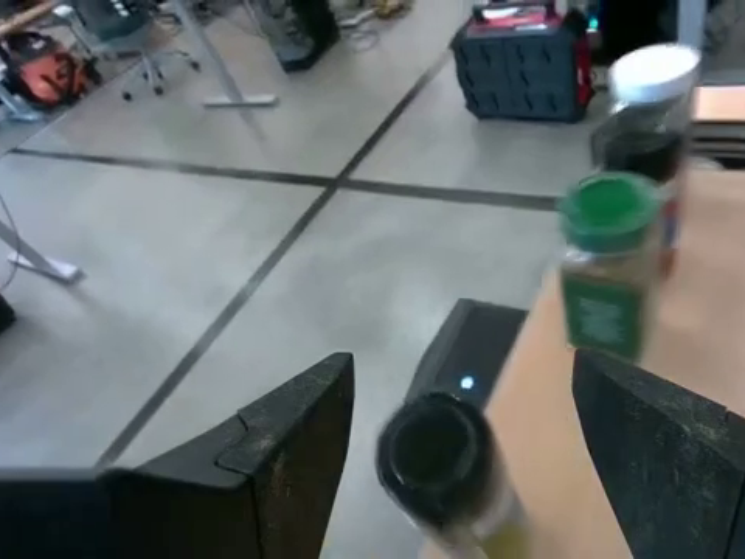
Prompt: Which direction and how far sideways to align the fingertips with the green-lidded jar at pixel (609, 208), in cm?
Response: For the green-lidded jar at pixel (609, 208): 7.5 centimetres right.

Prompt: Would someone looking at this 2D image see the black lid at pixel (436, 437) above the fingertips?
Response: No.

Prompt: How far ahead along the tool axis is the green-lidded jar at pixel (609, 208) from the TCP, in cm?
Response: Around 13.1 centimetres to go.

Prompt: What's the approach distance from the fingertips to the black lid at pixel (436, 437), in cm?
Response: Still 4.7 centimetres.

